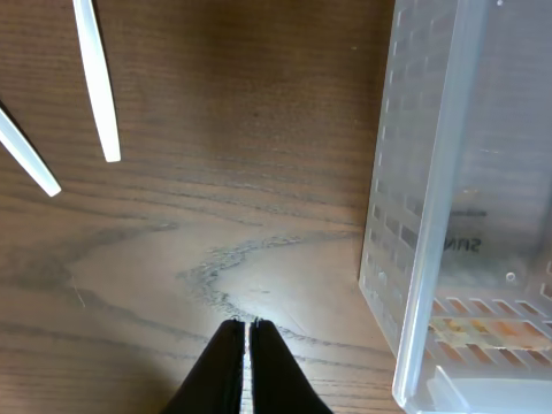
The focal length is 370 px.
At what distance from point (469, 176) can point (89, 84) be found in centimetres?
21.2

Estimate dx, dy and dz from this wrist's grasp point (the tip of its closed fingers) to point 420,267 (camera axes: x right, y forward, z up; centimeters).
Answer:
(5.8, 3.7, 1.3)

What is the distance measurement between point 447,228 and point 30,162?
0.236 meters

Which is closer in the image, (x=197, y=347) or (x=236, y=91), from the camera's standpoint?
(x=236, y=91)

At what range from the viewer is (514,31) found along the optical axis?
0.661 feet

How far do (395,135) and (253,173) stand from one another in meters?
0.074

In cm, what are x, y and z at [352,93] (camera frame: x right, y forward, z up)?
(4.0, 20.0, 6.0)

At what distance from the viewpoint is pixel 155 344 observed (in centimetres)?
22.2

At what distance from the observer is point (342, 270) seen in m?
0.223

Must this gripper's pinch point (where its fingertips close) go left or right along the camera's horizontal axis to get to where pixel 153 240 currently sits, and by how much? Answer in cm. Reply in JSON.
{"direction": "left", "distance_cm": 6.0}

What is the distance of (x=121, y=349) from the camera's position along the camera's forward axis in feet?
0.723

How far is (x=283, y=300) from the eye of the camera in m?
0.224

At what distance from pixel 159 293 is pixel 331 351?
11.2 centimetres

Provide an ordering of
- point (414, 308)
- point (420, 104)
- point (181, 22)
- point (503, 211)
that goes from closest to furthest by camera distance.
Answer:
point (414, 308), point (420, 104), point (181, 22), point (503, 211)

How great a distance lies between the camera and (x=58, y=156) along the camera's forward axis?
191 mm

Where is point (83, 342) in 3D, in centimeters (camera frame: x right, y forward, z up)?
(-11.7, 21.7, -8.2)

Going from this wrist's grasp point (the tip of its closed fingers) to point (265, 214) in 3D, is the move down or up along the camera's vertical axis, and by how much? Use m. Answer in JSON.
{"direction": "up", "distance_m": 0.030}

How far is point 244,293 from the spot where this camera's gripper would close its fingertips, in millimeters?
127

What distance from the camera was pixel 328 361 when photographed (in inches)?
9.31

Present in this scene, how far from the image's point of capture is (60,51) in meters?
0.179

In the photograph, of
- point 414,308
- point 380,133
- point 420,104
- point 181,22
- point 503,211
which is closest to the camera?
point 414,308

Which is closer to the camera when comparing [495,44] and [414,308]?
[414,308]

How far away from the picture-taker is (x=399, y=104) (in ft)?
0.594

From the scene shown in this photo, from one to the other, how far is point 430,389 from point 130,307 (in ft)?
0.526

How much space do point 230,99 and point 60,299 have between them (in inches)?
6.00

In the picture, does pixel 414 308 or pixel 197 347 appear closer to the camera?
pixel 414 308

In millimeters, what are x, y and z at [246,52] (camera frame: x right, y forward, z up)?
(-15, 190, 79)
